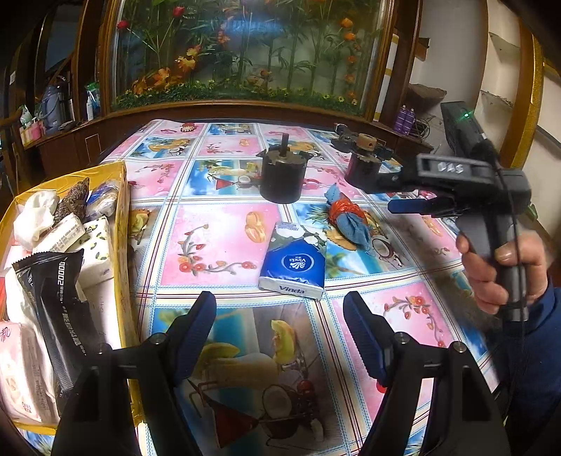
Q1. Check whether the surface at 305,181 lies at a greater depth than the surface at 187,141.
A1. no

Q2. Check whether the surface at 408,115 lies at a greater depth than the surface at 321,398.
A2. yes

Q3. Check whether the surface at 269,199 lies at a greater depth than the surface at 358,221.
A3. yes

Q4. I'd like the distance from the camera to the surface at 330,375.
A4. ~13.2 centimetres

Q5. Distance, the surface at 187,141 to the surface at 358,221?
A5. ~42.0 centimetres

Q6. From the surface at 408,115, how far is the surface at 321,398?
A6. ~170.0 centimetres

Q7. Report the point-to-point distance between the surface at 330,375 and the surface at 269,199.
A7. ~22.3 centimetres

